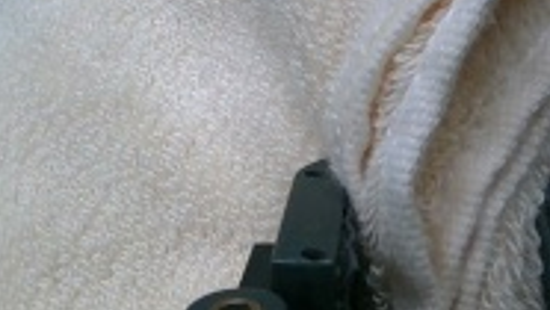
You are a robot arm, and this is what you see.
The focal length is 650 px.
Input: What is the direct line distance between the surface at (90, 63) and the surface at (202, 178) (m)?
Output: 0.035 m.
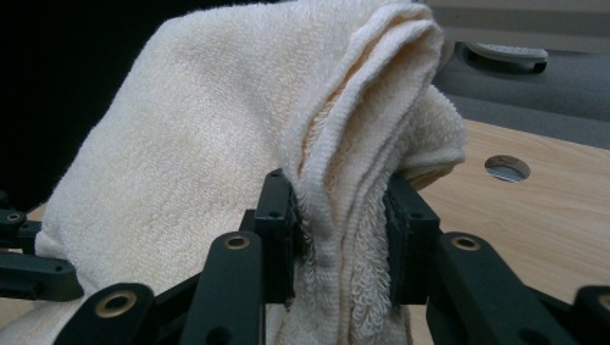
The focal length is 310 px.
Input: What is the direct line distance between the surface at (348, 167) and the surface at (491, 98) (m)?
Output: 1.667 m.
